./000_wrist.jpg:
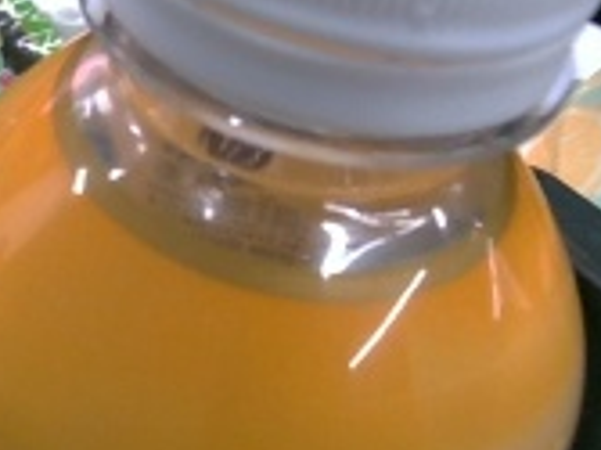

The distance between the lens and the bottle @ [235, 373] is 0.058 metres.
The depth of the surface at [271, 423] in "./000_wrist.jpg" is 0.059 metres.
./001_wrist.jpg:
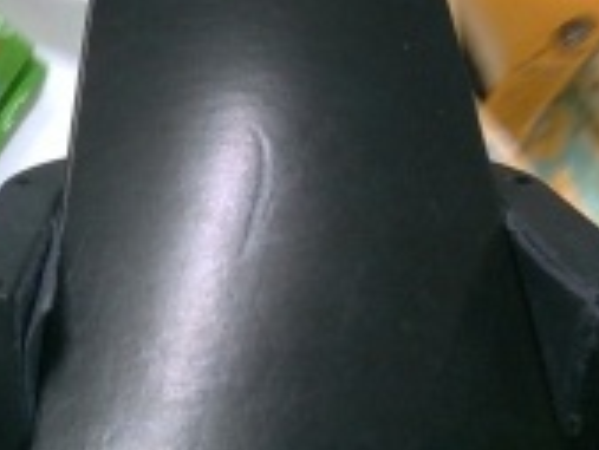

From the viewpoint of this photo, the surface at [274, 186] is 0.087 metres away.
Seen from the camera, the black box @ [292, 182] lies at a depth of 0.087 metres.
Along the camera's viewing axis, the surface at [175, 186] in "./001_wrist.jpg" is 0.085 metres out.
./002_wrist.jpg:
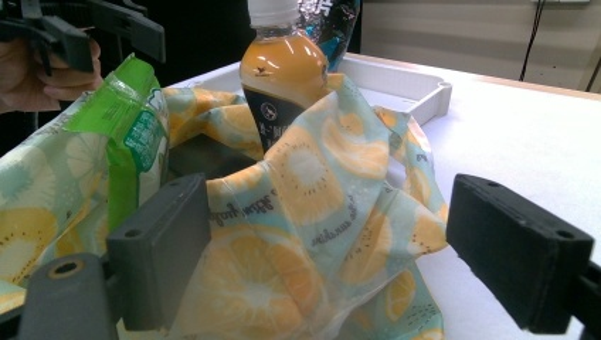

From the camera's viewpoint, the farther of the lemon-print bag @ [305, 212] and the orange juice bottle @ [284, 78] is the orange juice bottle.
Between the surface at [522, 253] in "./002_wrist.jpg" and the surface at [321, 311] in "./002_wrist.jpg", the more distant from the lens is the surface at [321, 311] in "./002_wrist.jpg".
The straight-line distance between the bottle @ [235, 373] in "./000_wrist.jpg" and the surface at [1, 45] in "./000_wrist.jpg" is 0.289 metres.
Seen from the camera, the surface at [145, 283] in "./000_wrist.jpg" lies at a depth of 0.058 metres.
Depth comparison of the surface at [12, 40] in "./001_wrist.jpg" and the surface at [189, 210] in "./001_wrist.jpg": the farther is the surface at [12, 40] in "./001_wrist.jpg".
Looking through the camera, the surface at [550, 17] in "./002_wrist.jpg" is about 1.163 metres away.
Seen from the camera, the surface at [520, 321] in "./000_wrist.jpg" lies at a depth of 0.068 metres.
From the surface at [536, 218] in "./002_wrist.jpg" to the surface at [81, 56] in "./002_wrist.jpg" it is 0.227 metres.
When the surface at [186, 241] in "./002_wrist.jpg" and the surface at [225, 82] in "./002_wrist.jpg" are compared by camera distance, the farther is the surface at [225, 82] in "./002_wrist.jpg".
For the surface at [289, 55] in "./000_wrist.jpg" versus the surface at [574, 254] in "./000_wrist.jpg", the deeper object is the surface at [574, 254] in "./000_wrist.jpg".
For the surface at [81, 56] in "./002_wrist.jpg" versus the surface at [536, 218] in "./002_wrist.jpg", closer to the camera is the surface at [536, 218] in "./002_wrist.jpg".
